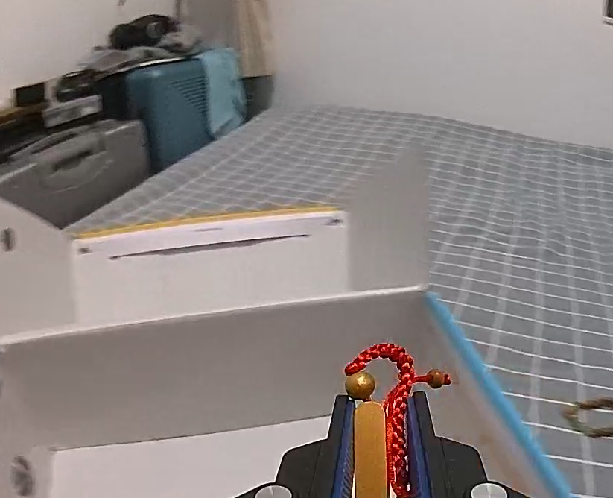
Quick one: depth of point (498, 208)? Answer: 82.8 cm.
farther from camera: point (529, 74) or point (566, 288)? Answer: Point (529, 74).
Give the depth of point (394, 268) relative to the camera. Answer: 39.8 cm.
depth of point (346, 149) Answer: 108.1 cm.
